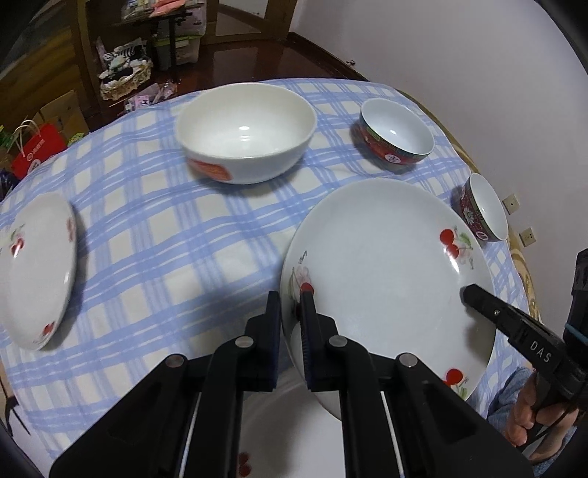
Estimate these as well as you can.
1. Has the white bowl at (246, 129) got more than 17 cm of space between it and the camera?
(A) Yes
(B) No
(A) Yes
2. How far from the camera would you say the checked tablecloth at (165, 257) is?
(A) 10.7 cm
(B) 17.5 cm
(B) 17.5 cm
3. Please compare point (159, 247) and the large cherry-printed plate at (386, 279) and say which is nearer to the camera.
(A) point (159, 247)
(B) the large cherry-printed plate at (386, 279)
(B) the large cherry-printed plate at (386, 279)
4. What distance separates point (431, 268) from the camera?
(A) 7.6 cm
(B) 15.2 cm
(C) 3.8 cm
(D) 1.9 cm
(B) 15.2 cm
